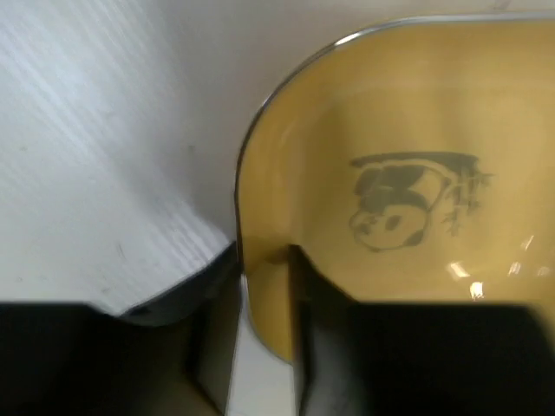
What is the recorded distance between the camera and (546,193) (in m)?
0.136

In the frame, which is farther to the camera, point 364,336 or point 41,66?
point 41,66

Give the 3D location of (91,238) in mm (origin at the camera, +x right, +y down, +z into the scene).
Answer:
(-76, 11, 139)

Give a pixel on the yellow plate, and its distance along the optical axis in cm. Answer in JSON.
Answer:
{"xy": [408, 147], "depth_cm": 12.6}

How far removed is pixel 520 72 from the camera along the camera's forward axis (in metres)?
0.115

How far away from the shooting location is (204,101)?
0.116m

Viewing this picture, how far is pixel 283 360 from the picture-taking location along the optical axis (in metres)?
0.193

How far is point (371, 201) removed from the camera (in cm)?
13.6

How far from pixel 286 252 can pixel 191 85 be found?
0.249 ft

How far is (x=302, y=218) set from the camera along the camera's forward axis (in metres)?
0.139

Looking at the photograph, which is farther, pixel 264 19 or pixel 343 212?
pixel 343 212

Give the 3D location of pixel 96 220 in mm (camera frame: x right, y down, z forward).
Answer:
(-72, 4, 135)

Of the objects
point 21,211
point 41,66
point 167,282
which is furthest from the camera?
point 167,282

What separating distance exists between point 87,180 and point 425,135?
126mm

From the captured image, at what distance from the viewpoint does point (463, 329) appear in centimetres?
3.3

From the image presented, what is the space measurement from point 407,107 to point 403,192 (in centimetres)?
3.4

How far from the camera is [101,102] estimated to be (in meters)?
0.112

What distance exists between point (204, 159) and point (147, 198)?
0.090 feet
